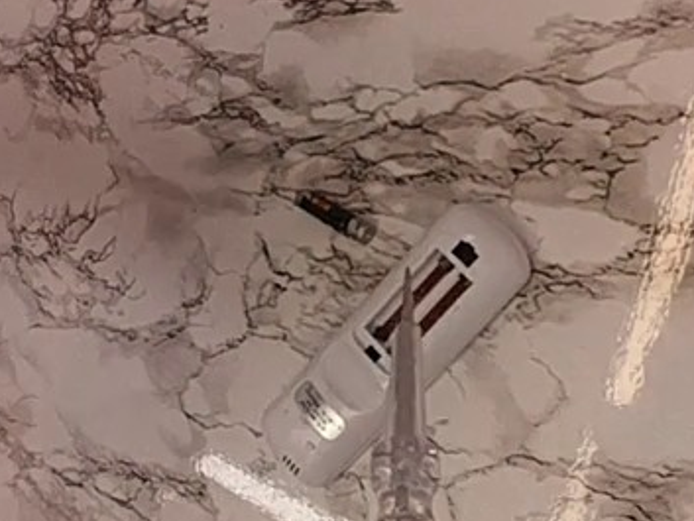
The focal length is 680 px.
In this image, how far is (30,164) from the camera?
437 mm

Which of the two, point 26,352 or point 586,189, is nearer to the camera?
point 586,189

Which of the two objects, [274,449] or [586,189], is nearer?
[586,189]

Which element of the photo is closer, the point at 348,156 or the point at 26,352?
the point at 348,156

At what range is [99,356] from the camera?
1.239 feet

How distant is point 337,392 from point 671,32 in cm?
21.3

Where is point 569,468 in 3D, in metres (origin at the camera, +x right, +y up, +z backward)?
(0.089, -0.085, -0.256)

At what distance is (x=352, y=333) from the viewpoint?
0.934ft

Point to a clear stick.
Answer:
[398, 431]

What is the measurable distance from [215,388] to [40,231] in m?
0.180

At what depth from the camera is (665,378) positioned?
24.4 cm

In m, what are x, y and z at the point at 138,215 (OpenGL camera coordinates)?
(-0.120, 0.026, -0.379)

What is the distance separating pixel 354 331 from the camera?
11.20 inches

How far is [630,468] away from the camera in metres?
0.244

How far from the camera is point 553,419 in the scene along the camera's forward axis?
0.262m

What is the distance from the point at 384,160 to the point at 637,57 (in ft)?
0.410

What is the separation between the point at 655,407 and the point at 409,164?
15.2 cm

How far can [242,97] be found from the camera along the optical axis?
358mm
